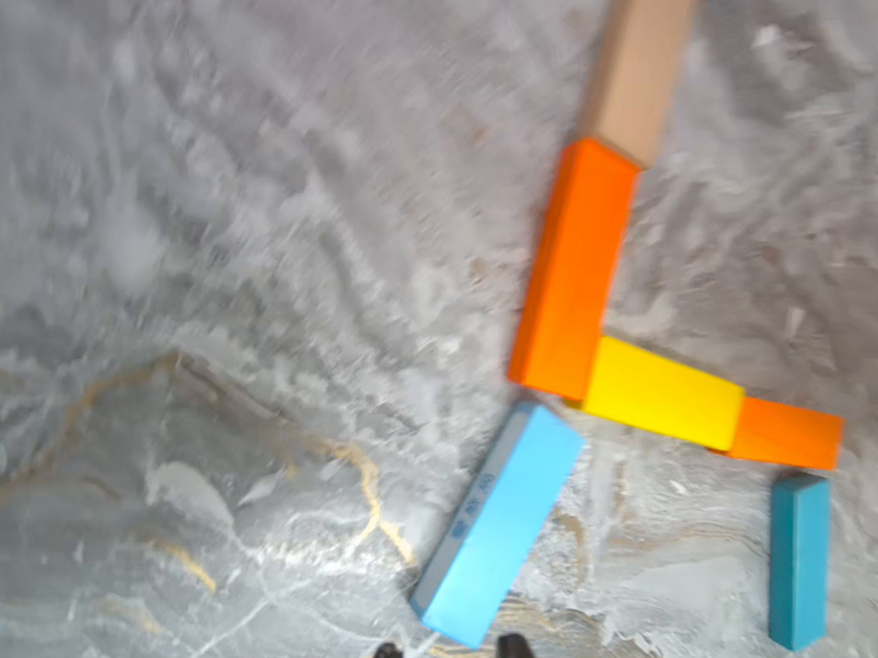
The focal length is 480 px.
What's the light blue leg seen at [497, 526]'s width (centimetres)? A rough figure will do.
3 cm
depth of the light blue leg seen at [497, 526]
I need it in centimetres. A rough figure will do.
18 cm
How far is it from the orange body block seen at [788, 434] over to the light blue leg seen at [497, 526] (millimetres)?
168 mm
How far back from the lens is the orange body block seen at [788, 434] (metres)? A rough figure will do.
0.24 m
